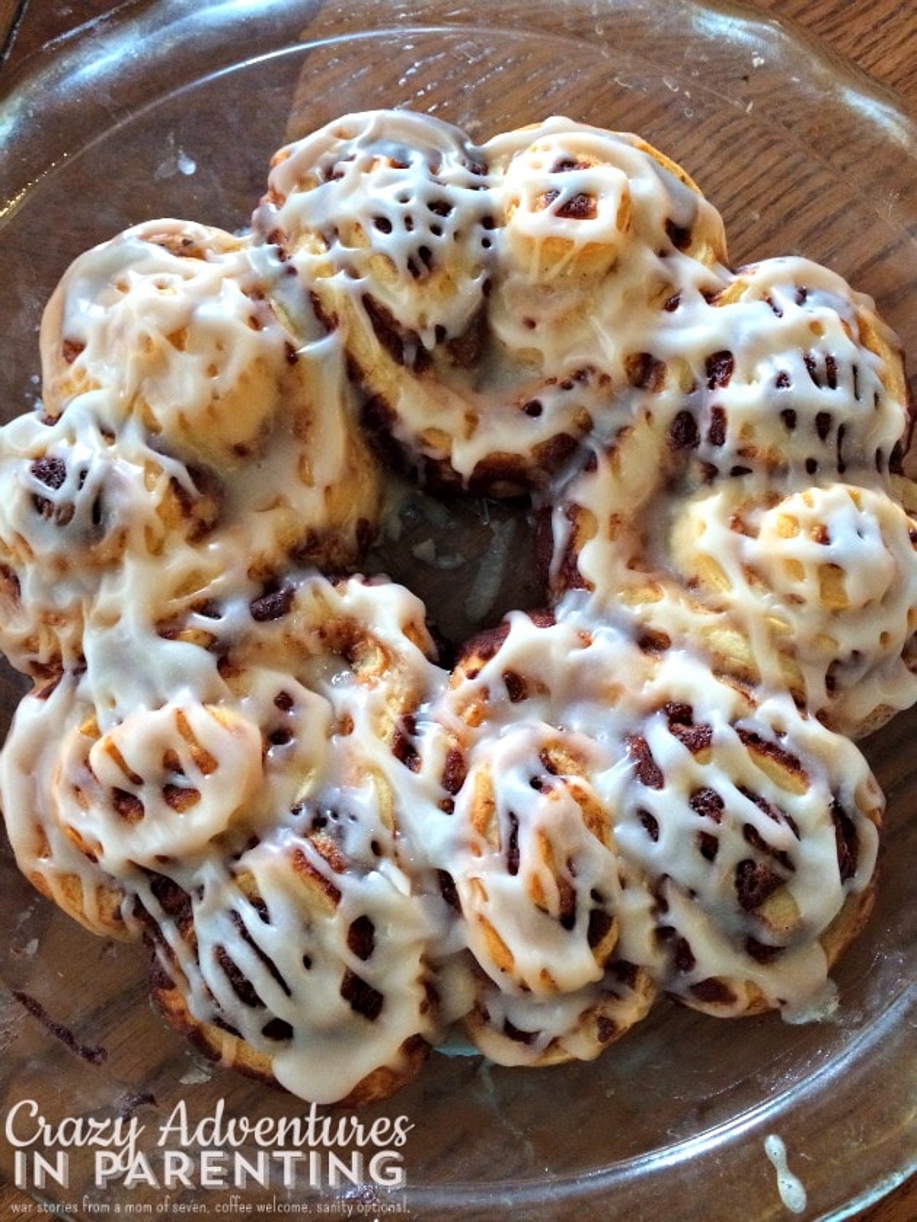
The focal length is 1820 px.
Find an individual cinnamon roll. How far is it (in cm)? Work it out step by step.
Location: (743, 841)
Edge pixels: (702, 664), (775, 1007)
Size in pixels = √((775 − 702)² + (1007 − 664)²) = 351 px
True size ≈ 7.8 cm
Depth = focal length × true size / size in pixels = 1820 × 7.8 / 351 = 40.4 cm
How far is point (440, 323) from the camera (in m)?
0.42
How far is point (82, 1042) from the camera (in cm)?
45.0
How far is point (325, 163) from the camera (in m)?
0.44
